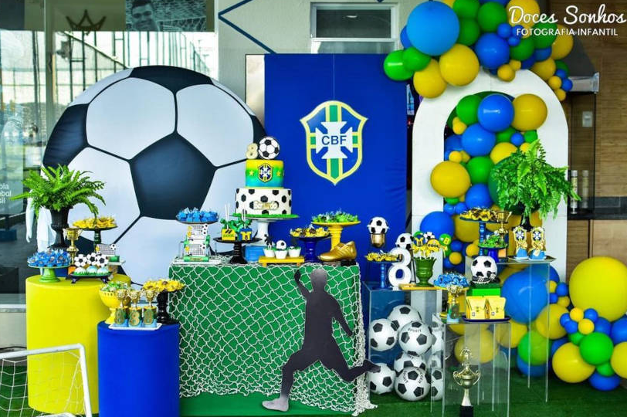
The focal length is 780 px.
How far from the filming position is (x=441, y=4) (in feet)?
19.8

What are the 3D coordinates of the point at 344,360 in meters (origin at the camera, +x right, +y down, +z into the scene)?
(0.21, 1.01, 5.24)

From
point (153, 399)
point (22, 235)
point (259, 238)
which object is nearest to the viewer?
point (153, 399)

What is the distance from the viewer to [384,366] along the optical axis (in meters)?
5.64

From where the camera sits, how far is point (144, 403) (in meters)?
4.64

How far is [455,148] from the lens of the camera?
648 cm

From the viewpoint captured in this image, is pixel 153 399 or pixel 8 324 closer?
pixel 153 399

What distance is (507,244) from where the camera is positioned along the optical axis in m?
5.90

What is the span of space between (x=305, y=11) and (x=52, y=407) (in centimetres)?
416

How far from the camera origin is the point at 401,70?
255 inches

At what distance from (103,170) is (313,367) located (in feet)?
7.50

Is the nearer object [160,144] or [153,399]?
[153,399]

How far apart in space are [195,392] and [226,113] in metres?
2.33

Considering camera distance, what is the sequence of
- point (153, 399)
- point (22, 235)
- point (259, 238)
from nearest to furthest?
point (153, 399) < point (259, 238) < point (22, 235)

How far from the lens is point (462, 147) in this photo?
21.1 feet

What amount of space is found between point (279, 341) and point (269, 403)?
1.35ft

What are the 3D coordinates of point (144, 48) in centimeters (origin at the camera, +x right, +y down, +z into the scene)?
(-158, -150, 732)

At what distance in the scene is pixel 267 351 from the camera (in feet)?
17.4

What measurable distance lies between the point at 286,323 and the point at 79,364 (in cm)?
137

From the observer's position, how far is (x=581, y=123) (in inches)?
317

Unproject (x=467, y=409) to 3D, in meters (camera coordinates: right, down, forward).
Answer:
(1.00, 1.30, 5.10)

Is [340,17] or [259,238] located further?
[340,17]

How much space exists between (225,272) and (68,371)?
1201mm
